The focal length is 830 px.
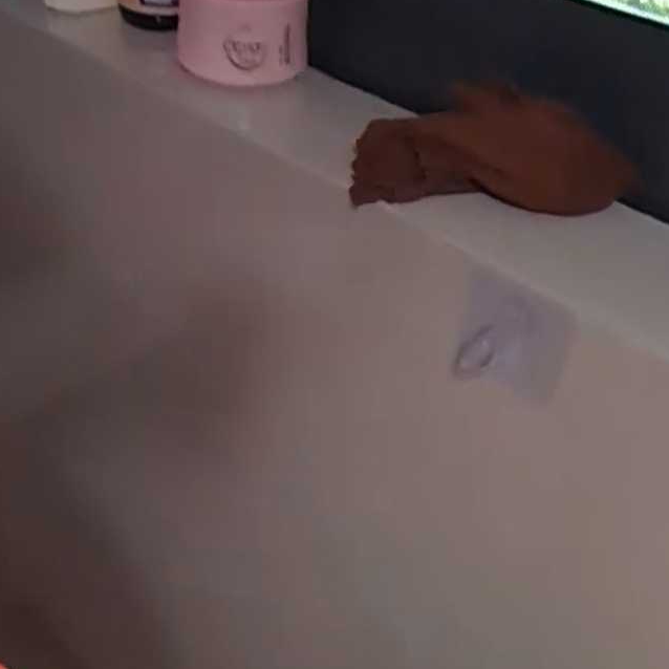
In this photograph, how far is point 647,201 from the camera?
0.52 m

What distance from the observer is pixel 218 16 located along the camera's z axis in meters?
0.57

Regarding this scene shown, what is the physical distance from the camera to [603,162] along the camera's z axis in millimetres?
523

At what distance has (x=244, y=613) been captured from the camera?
1.02 meters

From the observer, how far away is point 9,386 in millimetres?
1973

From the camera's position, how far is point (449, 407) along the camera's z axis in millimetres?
555

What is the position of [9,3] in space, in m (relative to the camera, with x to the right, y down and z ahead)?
(-0.295, -0.300, 0.738)

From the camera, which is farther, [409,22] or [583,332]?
[409,22]

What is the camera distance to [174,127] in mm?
649

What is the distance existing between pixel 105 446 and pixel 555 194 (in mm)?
1438

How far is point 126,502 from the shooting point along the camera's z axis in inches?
69.31

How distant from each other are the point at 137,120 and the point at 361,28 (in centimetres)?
20.1

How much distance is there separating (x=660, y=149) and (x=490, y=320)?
0.521ft

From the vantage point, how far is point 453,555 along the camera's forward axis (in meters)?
0.61

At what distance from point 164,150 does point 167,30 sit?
0.10 metres

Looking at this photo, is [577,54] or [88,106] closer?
[577,54]

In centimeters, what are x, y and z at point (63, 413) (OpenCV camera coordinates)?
(-62.1, 18.1, 189.4)

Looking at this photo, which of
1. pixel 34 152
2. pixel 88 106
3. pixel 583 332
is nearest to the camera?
pixel 583 332

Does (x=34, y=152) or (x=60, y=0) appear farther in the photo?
(x=34, y=152)

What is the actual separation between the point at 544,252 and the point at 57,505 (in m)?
1.67

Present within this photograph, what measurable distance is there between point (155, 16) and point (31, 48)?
0.14 metres

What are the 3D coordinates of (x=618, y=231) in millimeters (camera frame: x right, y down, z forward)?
(174, -63, 507)

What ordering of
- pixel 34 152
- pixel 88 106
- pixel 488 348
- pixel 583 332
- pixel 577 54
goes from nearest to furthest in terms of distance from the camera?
pixel 583 332 < pixel 488 348 < pixel 577 54 < pixel 88 106 < pixel 34 152
